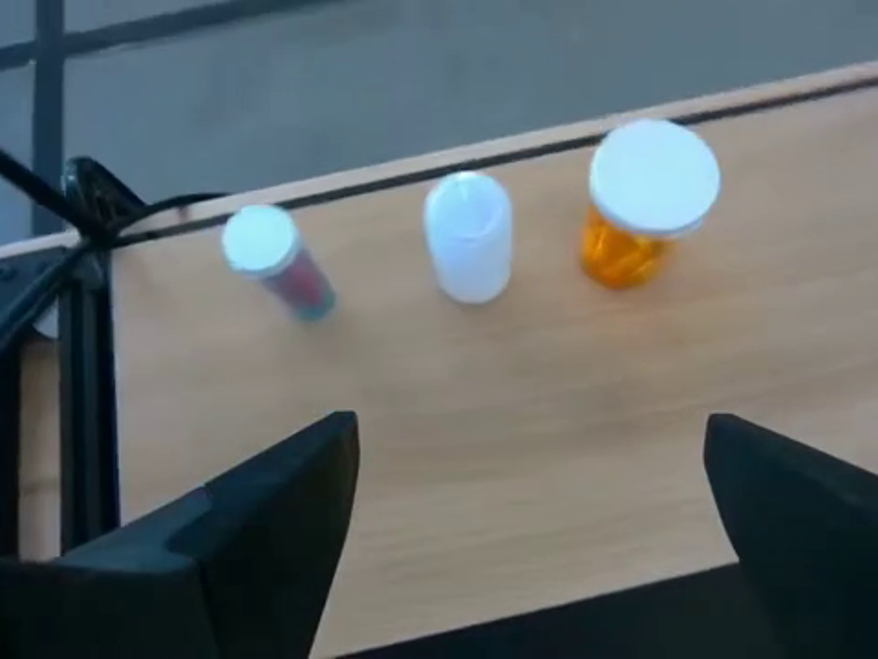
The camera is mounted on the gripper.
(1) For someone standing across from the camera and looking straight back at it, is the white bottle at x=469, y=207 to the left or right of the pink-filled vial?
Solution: left
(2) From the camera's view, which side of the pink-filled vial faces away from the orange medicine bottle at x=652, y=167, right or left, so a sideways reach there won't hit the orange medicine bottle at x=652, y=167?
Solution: left
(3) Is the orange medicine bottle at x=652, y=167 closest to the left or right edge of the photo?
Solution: right
